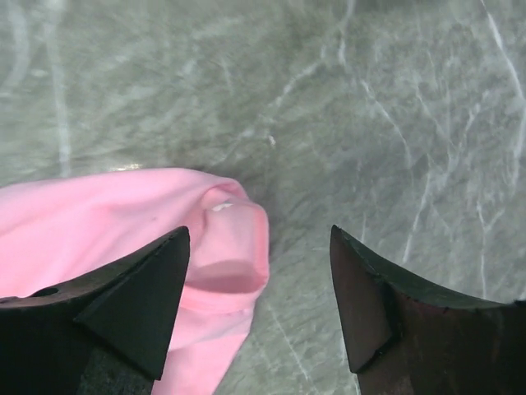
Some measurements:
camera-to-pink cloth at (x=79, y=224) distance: 22.0 cm
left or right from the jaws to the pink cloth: left
